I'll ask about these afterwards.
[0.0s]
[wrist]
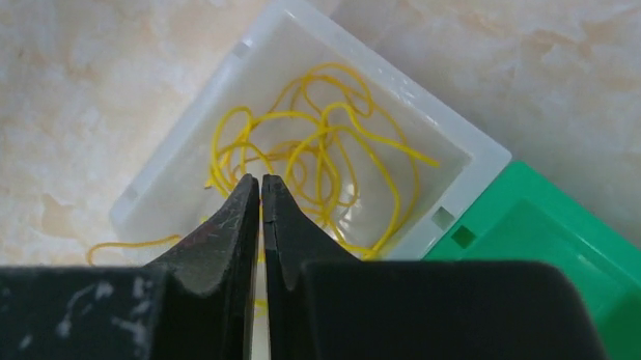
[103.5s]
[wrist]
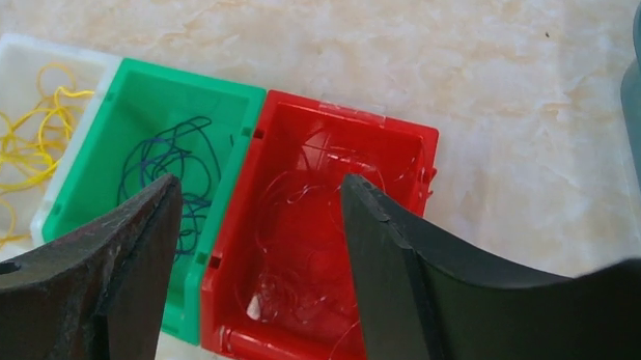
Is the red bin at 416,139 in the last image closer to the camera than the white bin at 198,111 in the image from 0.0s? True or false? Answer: false
